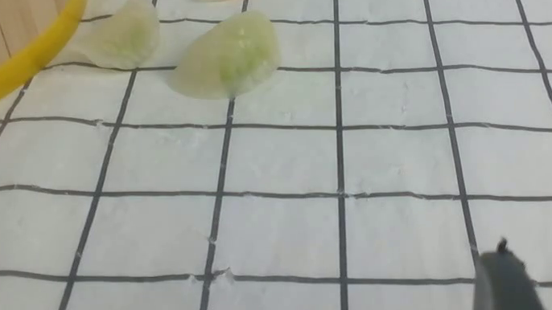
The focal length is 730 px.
Operator: Can you tell how far the spot at [438, 293] is from the camera in millimeters?
Robot: The camera is 252mm from the spot at [438, 293].
Operator: Can you tell how far the spot at [289, 39] is from the camera in millimeters?
Robot: The camera is 361mm from the spot at [289, 39].
Operator: Can you tell how far the checked cloth near [397, 166] is from the camera in millimeters?
Robot: The camera is 296mm from the checked cloth near [397, 166].
Operator: Can you tell how far the spot at [373, 214] is from the camera in millimeters?
Robot: The camera is 279mm from the spot at [373, 214].
Operator: Can you tell how far the spot at [238, 23] is from the camera in millimeters?
Robot: The camera is 334mm from the spot at [238, 23].
Operator: Can you tell how far the spot at [474, 154] is from the camera in millimeters?
Robot: The camera is 299mm from the spot at [474, 154].
Operator: Estimate, in the real 3D scene, the distance from the checked cloth near [397, 166] to the spot at [373, 214]. Measure in millimeters.
Robot: Somewhere around 28mm.
Operator: What's the z-distance of the spot at [175, 79] from the camera in millimeters?
Robot: It's roughly 341mm from the lens.
